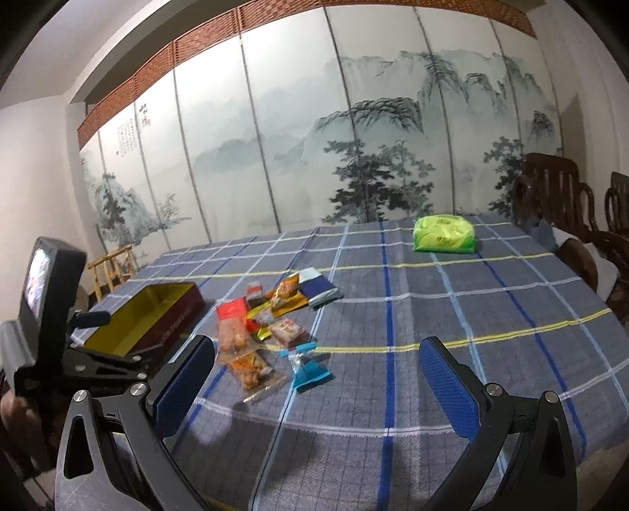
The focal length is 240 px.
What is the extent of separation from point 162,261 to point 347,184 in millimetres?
919

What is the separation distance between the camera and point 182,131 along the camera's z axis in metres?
1.164

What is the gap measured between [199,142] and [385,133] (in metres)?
1.046

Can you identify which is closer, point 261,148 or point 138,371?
point 138,371

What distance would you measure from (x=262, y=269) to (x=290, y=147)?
32.93 inches

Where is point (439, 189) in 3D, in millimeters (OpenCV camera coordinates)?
(649, -403, 1105)

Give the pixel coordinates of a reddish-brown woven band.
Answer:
(165, 59)

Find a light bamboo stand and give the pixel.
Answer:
(111,267)

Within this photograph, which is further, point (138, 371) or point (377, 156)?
point (377, 156)

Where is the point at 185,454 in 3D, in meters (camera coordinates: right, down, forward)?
(-0.134, 0.194, 0.165)

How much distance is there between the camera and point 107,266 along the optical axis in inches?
48.51

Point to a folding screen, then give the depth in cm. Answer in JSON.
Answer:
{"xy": [314, 149], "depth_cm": 110.7}

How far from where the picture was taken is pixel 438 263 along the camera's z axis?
0.427 m

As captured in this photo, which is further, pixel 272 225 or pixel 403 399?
pixel 272 225

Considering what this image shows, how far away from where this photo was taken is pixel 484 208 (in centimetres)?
109.8

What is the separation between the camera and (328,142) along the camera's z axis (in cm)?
107.6

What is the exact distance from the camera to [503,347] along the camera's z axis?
0.215 meters

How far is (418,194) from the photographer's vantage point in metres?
1.128

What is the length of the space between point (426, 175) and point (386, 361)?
3.655ft

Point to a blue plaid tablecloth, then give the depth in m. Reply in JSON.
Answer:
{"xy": [491, 314], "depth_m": 0.270}

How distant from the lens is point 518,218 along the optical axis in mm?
1003
